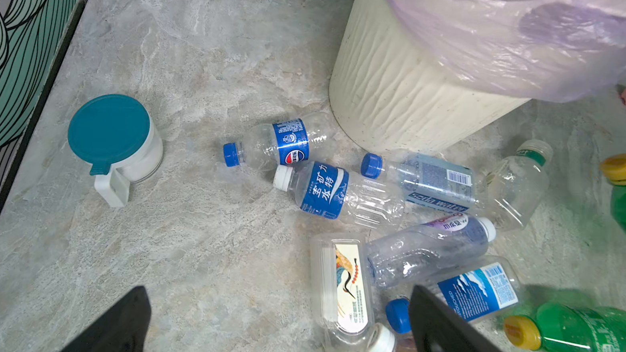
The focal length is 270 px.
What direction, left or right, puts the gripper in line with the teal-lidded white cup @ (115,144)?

left

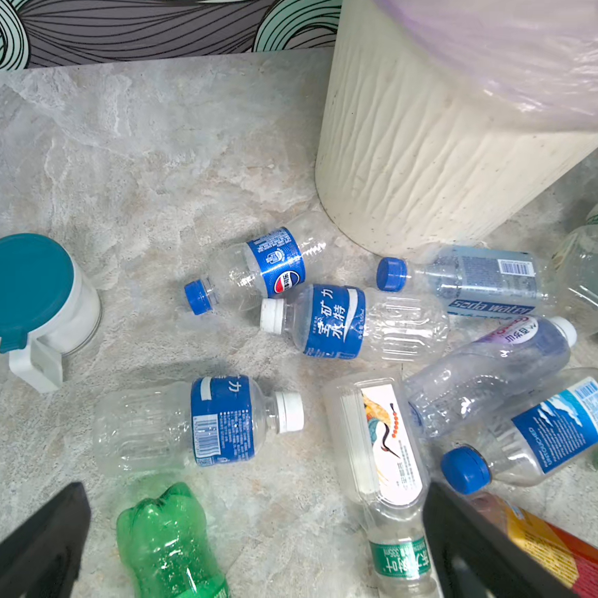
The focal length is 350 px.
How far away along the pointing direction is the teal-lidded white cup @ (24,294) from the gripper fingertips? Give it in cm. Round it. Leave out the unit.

19

